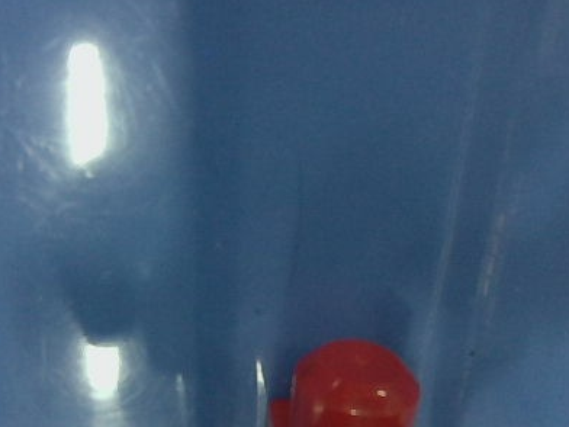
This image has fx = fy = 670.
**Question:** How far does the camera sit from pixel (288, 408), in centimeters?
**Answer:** 14.9 cm

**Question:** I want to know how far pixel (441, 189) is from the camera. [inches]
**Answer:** 5.7 in

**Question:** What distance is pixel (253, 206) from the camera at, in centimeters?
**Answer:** 14.1 cm

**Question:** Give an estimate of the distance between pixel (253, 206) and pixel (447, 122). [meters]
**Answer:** 0.044 m

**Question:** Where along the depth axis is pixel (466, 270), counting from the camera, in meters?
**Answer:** 0.153 m

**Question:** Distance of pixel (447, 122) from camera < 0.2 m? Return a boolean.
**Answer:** true

